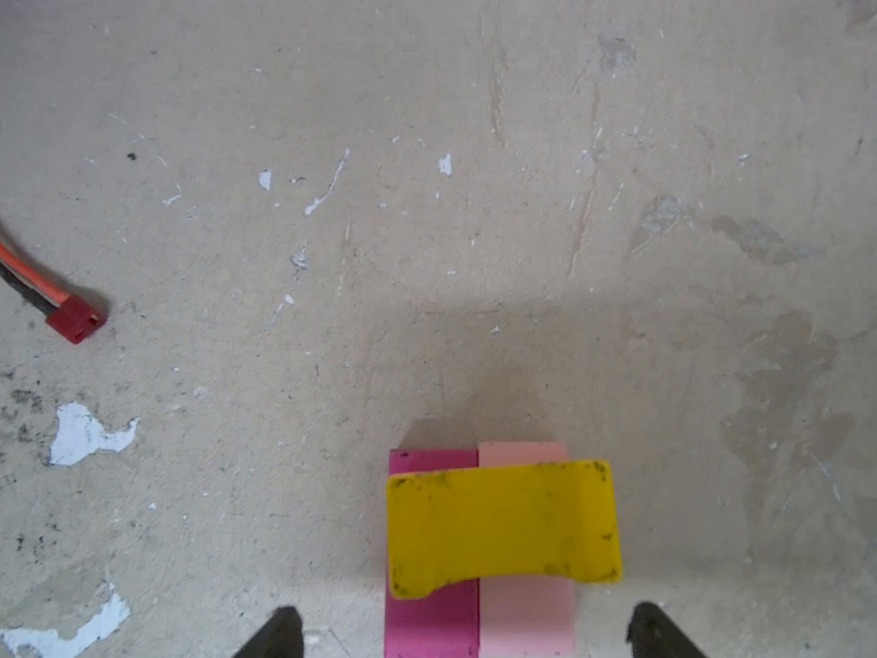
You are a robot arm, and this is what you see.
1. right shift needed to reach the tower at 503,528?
yes
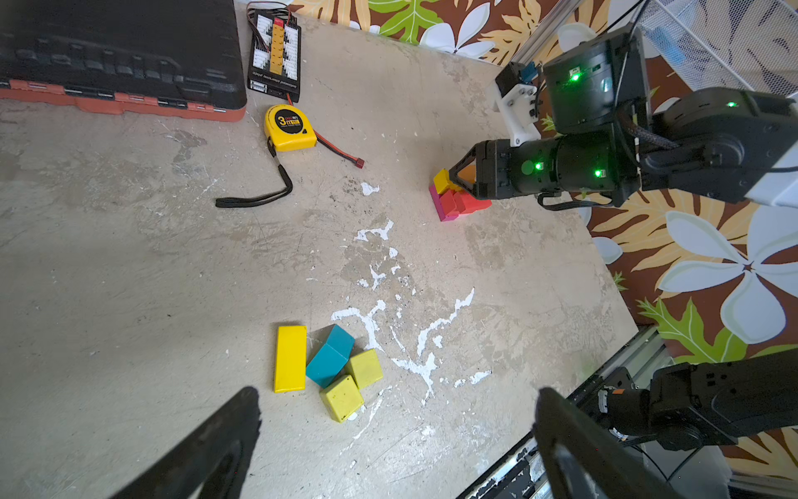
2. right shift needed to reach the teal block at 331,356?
no
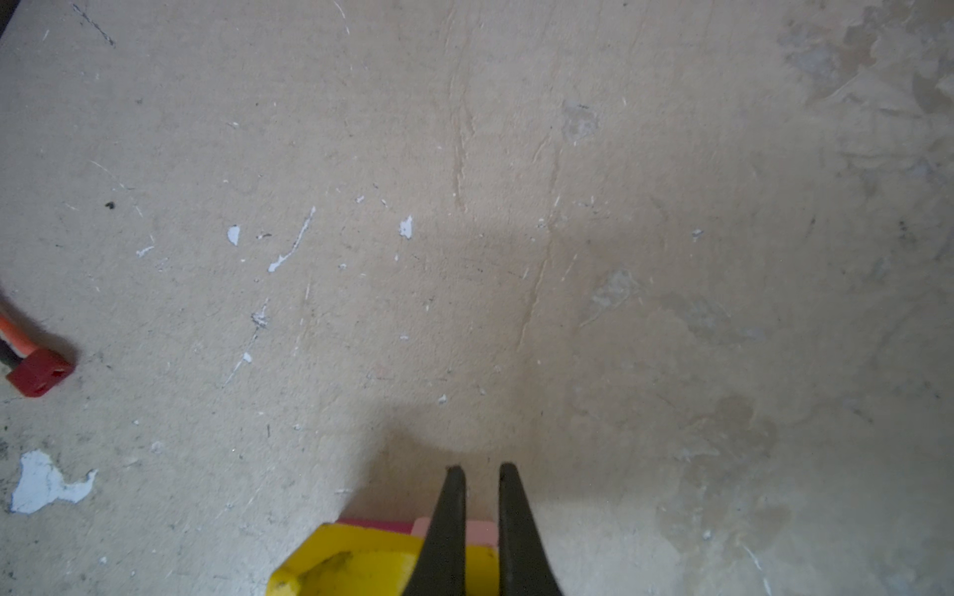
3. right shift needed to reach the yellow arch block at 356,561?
no
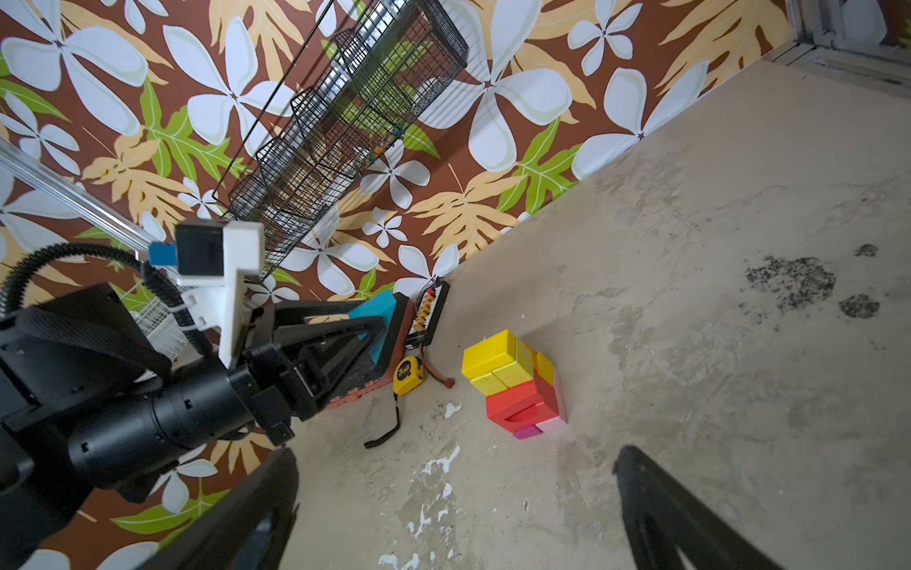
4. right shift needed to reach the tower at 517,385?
yes
